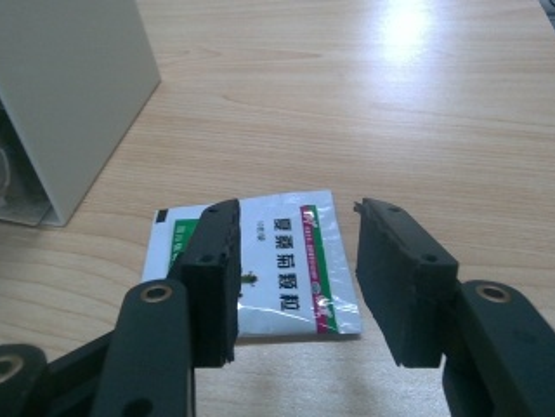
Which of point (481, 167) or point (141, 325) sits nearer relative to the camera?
point (141, 325)

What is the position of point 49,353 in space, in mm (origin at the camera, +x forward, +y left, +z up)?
(144, 89, -56)

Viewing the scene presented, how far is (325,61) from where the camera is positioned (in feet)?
0.833

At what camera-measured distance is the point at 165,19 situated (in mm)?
315

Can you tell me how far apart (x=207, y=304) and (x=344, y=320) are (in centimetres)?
8.0

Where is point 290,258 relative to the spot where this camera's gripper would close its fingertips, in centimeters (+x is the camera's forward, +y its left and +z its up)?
(4.5, 0.1, -1.4)

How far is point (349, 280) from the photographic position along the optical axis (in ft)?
0.497

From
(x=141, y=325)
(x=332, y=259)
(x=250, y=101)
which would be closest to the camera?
(x=141, y=325)

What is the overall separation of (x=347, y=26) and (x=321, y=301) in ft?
0.724

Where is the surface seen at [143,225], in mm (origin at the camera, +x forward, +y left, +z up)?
(180, 65, -8)

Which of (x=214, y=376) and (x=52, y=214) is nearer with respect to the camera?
(x=214, y=376)

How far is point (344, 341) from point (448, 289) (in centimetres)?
7.8

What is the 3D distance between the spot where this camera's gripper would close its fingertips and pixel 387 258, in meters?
0.035

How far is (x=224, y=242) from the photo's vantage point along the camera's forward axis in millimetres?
82

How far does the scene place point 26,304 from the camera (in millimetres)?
158

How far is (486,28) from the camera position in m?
0.264

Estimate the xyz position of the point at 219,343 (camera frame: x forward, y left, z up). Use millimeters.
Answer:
(77, 12, -28)

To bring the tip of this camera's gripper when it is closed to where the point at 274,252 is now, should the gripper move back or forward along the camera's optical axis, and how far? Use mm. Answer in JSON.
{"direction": "forward", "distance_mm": 47}

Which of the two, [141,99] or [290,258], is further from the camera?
[141,99]

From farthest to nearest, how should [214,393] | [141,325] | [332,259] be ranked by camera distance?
[332,259], [214,393], [141,325]

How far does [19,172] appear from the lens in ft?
0.535

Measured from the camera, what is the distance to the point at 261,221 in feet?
0.562

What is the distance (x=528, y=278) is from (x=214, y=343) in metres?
0.135

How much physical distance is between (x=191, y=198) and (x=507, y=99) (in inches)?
7.27

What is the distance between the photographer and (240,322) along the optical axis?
5.62 inches

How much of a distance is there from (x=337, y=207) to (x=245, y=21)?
0.657ft

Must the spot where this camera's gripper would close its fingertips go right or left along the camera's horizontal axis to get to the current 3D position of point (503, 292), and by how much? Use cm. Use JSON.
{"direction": "right", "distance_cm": 3.5}
